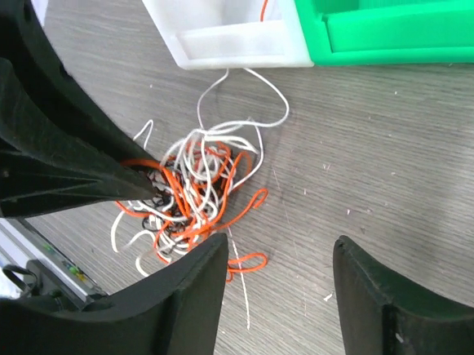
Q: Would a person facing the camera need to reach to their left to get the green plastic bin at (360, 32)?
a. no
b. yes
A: b.
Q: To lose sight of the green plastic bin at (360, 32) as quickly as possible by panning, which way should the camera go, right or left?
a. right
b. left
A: b.
